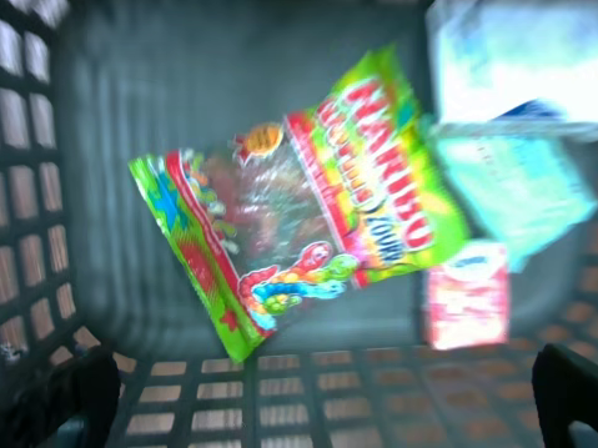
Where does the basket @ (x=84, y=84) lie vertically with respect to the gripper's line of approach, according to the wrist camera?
Shift 4.3 cm up to line up.
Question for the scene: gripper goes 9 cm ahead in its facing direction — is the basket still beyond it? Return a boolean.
True
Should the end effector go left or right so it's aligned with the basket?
Should be left.
